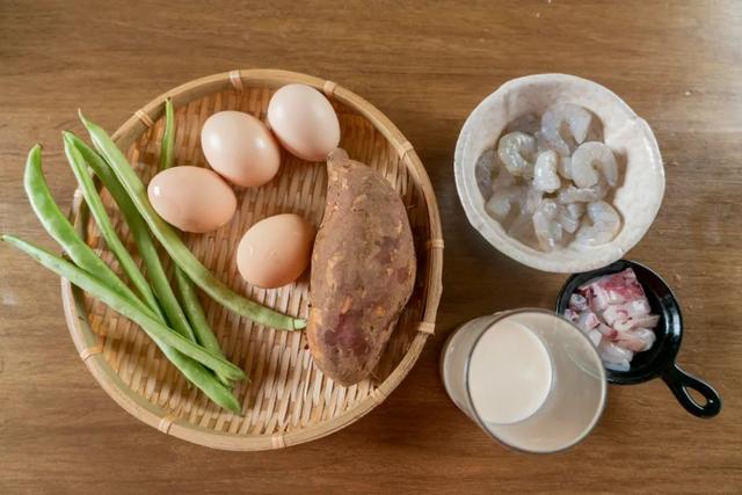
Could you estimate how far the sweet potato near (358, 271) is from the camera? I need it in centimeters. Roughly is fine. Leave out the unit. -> 43
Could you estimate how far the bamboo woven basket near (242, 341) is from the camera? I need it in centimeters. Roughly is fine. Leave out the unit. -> 50
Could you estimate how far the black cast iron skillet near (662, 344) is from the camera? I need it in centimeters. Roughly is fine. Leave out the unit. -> 47
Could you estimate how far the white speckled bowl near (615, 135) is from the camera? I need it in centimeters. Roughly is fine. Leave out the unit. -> 48
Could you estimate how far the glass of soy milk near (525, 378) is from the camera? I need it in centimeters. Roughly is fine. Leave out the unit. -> 44
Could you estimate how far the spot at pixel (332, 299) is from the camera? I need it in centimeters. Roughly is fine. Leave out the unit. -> 43
